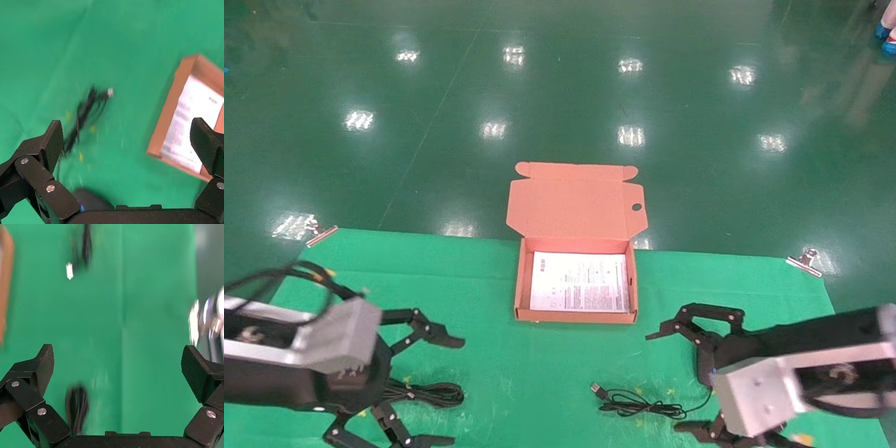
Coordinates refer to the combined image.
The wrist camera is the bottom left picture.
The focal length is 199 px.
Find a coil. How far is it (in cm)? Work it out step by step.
Pixel: (77, 407)
Opposite edges: (65, 409), (88, 409)
Size in the image = 88 - 65 = 23 px
Actual size ≈ 4.0 cm
Distance from the camera = focal length × actual size / size in the image = 199 × 4.0 / 23 = 34.6 cm
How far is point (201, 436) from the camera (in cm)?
7.4
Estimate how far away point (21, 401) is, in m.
0.093
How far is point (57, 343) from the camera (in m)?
0.385
